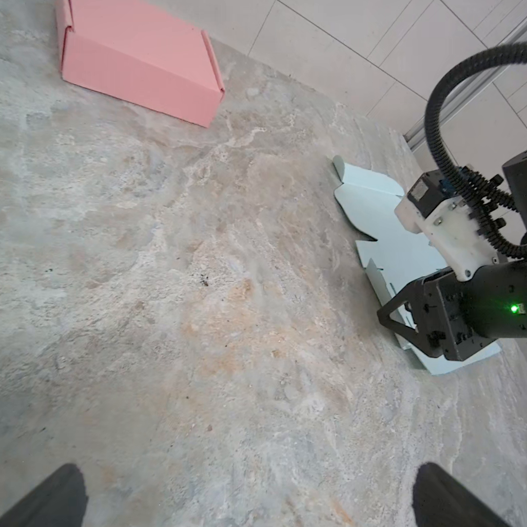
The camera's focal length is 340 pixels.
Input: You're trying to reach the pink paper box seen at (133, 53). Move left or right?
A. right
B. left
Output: B.
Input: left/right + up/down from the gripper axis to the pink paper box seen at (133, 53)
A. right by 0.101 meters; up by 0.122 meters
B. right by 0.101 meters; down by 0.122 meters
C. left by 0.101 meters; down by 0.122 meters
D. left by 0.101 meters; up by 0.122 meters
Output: D.
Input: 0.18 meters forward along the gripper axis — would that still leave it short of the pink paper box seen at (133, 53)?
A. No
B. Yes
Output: B.
